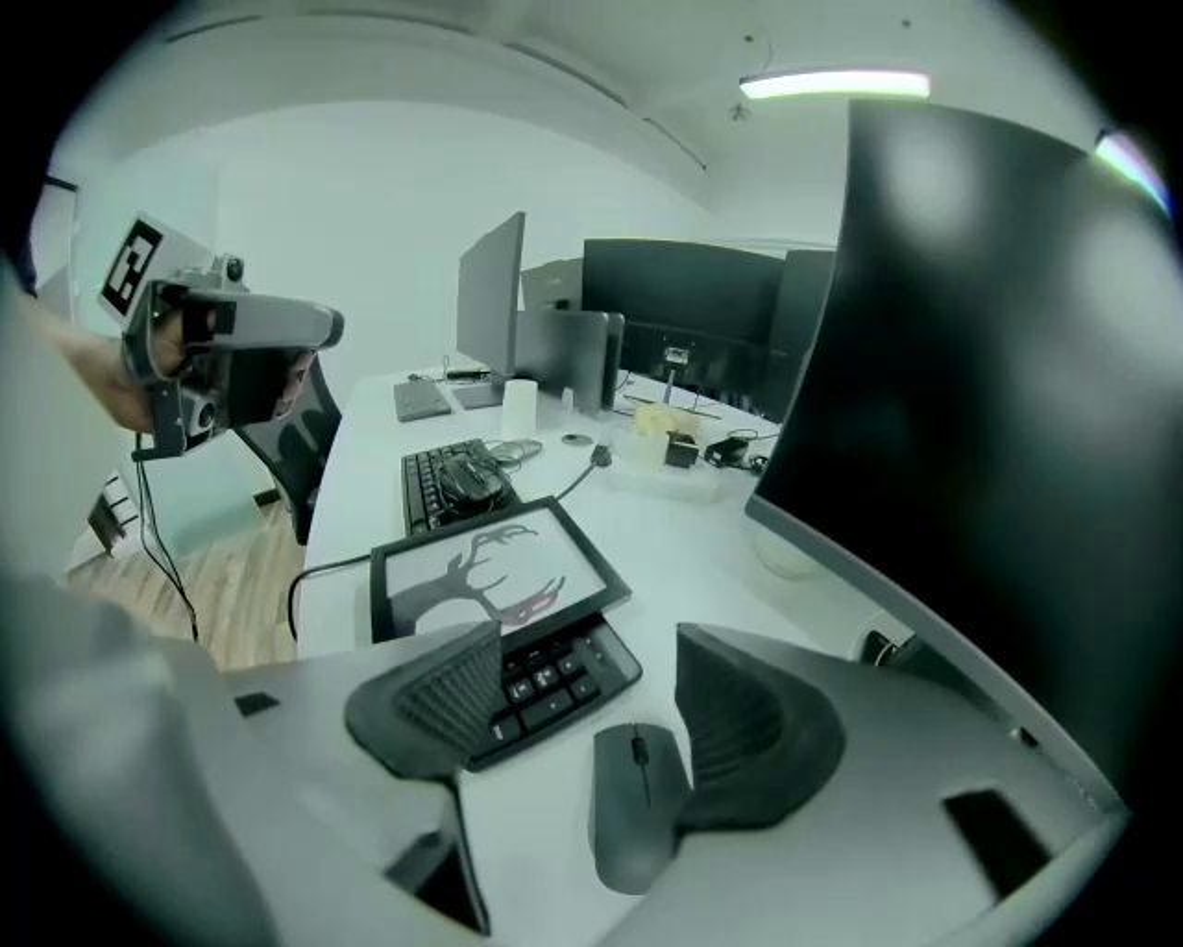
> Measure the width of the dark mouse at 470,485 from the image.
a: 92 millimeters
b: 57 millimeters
b
